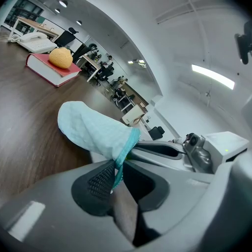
Q1. At what distance from the camera does point (114, 99) appear, in feet? Format: JSON
A1. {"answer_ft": 13.1}

Q2. How far is point (165, 93) from me, looking through this camera, in feet? Format: JSON
A2. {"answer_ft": 10.3}

Q3. How far is point (185, 158) to point (149, 60), in feet? Format: JSON
A3. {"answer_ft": 10.5}

Q4. How far off is point (149, 60) from whoever took this picture, in feet? Format: JSON
A4. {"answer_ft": 6.8}

Q5. Distance, point (165, 93) to point (185, 112), in feet? Format: JSON
A5. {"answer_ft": 4.3}

Q6. What is the depth value of point (110, 162), in feet? Format: JSON
A6. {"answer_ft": 0.3}

Q7. Depth of point (185, 158) from the viewer, in feet? Format: JSON
A7. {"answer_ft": 0.3}

Q8. How far away does point (185, 112) sit from the point where this was shot, in feet? Format: JSON
A8. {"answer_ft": 8.1}

